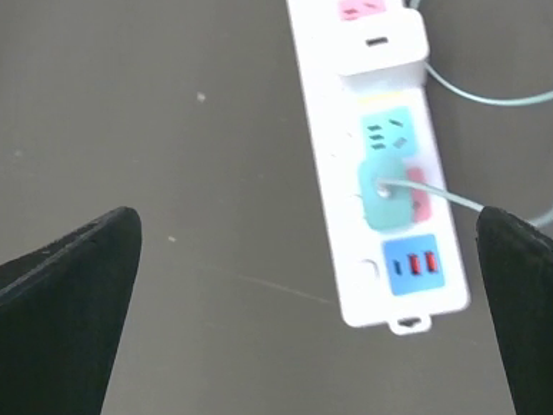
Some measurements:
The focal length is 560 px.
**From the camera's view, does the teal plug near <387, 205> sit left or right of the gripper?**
Right.

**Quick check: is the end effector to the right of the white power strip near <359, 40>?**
No.

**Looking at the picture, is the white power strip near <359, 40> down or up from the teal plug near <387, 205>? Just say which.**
Up.

